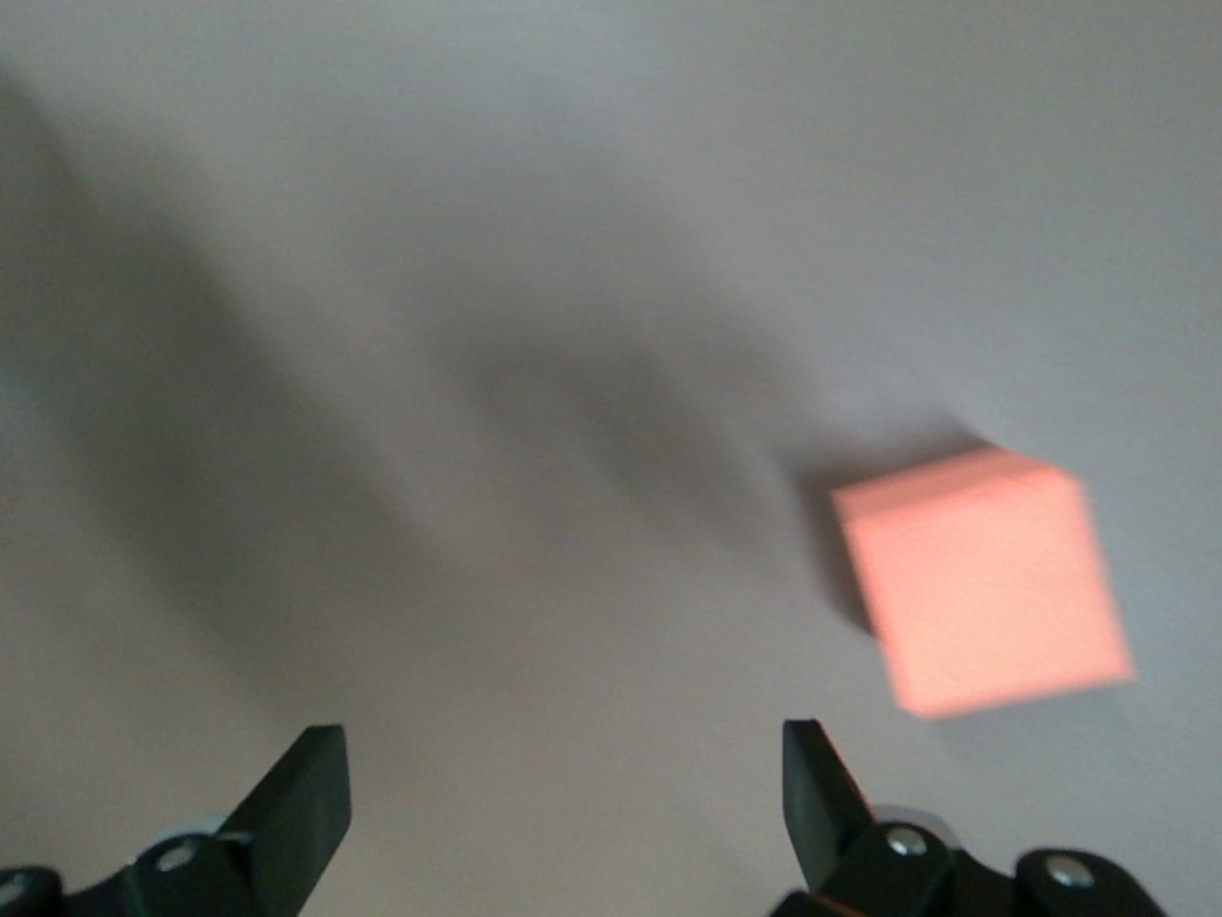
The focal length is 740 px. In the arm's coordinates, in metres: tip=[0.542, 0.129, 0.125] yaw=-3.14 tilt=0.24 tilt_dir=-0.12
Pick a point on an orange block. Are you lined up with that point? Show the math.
Orange block: pixel (978, 562)
Going straight down, the gripper lands at: (662, 585)
Error right in the image: about 0.101 m
Error up in the image: about 0.025 m
Image right, in the arm's axes = (cos(yaw), sin(yaw)) = (cos(-3.14), sin(-3.14)) = (-1.000, -0.002)
Image up, in the arm's axes = (-sin(yaw), cos(yaw)) = (0.002, -1.000)
Move = error right * image right + error up * image up = 0.101 * (-1.000, -0.002) + 0.025 * (0.002, -1.000) = (-0.101, -0.025) m
Goal = tip + move = (0.542, 0.129) + (-0.101, -0.025) = (0.441, 0.104) m
Distance to move = sqrt((-0.101)^2 + (-0.025)^2) = 0.104 m
Lined up (within 0.02 m)? 0.104 >= 0.02, so no
